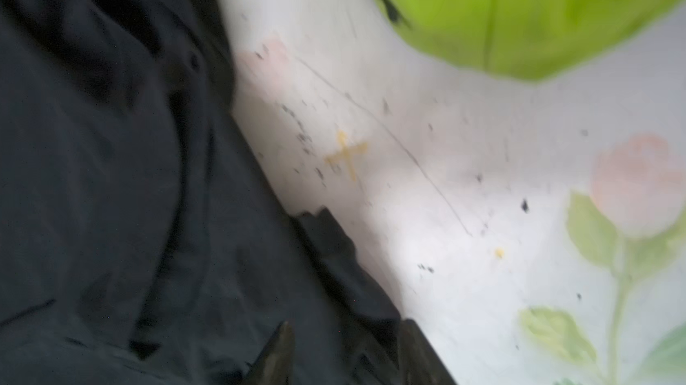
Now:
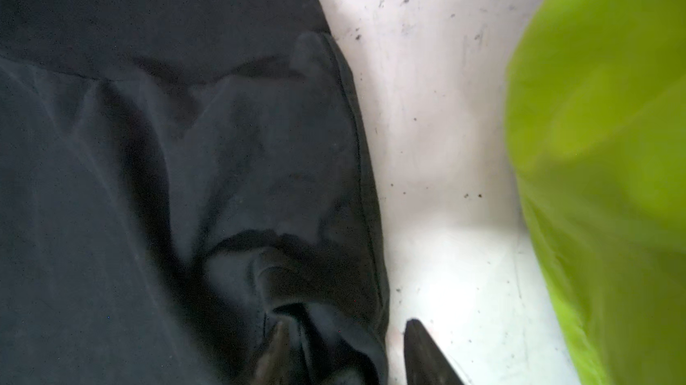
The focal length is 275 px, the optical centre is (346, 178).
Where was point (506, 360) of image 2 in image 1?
[340, 41]
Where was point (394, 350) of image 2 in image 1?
[254, 73]
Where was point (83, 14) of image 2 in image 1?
out of view
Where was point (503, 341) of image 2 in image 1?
[334, 25]
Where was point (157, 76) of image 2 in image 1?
out of view
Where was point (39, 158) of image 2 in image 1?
out of view
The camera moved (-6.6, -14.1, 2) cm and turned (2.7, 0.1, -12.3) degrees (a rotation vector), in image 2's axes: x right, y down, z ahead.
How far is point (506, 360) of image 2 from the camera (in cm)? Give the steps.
Match in image 1: (340, 41)
Lens distortion: small, but non-square pixels can throw off triangulation
Depth ≈ 13.0 cm
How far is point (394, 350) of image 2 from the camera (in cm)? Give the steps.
Match in image 1: (254, 73)
Lens distortion: small, but non-square pixels can throw off triangulation
Depth ≈ 14.0 cm
